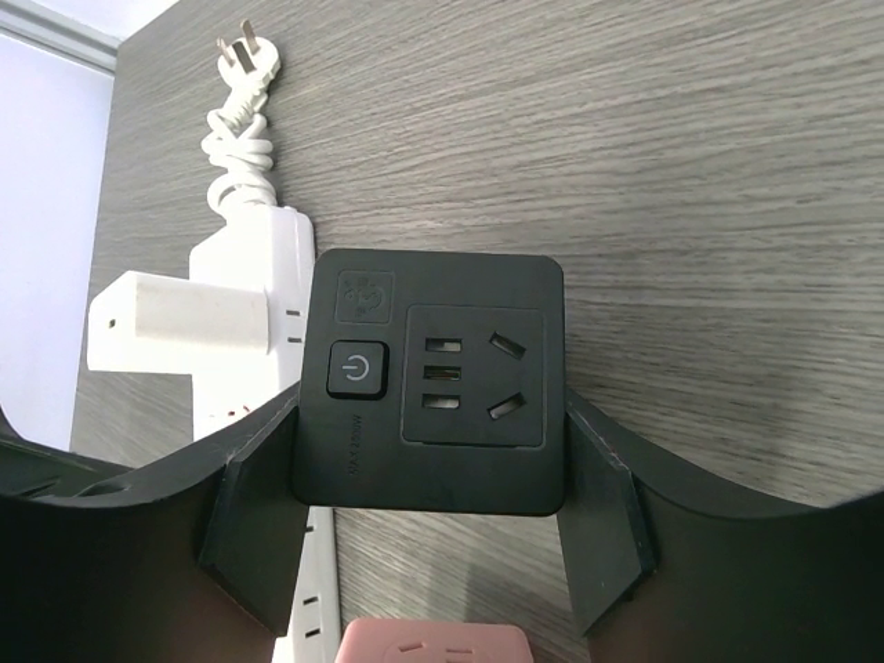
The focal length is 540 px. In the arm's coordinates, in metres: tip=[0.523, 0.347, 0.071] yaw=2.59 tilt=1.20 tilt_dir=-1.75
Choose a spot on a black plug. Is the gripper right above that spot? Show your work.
Black plug: pixel (434, 379)
Going straight down, the gripper lands at: (527, 402)
Gap right in the image ≈ 0.024 m (measured parallel to the ground, though from here the point appears left of the landing spot)
Gap up in the image ≈ 0.002 m
Image right, in the arm's axes = (cos(yaw), sin(yaw)) = (cos(2.59), sin(2.59)) = (-0.852, 0.524)
Image up, in the arm's axes = (-sin(yaw), cos(yaw)) = (-0.524, -0.852)
Move = gap right × image right + gap up × image up = 0.024 × (-0.852, 0.524) + 0.002 × (-0.524, -0.852) = (-0.021, 0.011) m
New position = tip + move = (0.523, 0.347) + (-0.021, 0.011) = (0.502, 0.358) m
Distance to move = √((-0.021)² + 0.011²) = 0.024 m
Lined up (within 0.02 m)? 0.024 ≥ 0.02, so no
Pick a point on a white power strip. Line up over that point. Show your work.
White power strip: pixel (228, 325)
Going straight down, the gripper lands at: (527, 402)
Gap right in the image ≈ -0.113 m
Gap up in the image ≈ 0.033 m
Image right, in the arm's axes = (cos(yaw), sin(yaw)) = (cos(2.59), sin(2.59)) = (-0.852, 0.524)
Image up, in the arm's axes = (-sin(yaw), cos(yaw)) = (-0.524, -0.852)
Move = gap right × image right + gap up × image up = -0.113 × (-0.852, 0.524) + 0.033 × (-0.524, -0.852) = (0.079, -0.087) m
New position = tip + move = (0.523, 0.347) + (0.079, -0.087) = (0.602, 0.260) m
Distance to move = √(0.079² + (-0.087)²) = 0.118 m
Lined up already (within 0.02 m)? 0.118 ≥ 0.02, so no
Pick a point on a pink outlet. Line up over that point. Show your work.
Pink outlet: pixel (373, 641)
Going straight down, the gripper lands at: (527, 402)
Gap right in the image ≈ -0.031 m
Gap up in the image ≈ -0.073 m
Image right, in the arm's axes = (cos(yaw), sin(yaw)) = (cos(2.59), sin(2.59)) = (-0.852, 0.524)
Image up, in the arm's axes = (-sin(yaw), cos(yaw)) = (-0.524, -0.852)
Move = gap right × image right + gap up × image up = -0.031 × (-0.852, 0.524) + (-0.073) × (-0.524, -0.852) = (0.065, 0.046) m
New position = tip + move = (0.523, 0.347) + (0.065, 0.046) = (0.588, 0.393) m
Distance to move = √(0.065² + 0.046²) = 0.080 m
Lined up already (within 0.02 m)? 0.080 ≥ 0.02, so no
